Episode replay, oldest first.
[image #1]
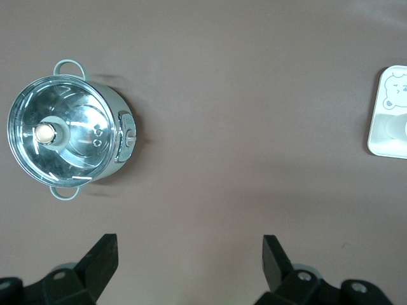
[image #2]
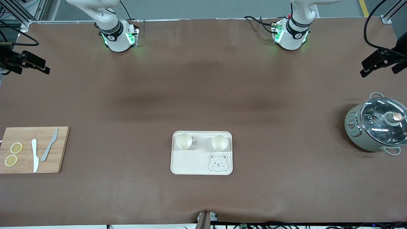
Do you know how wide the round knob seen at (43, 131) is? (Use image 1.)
4.0 cm
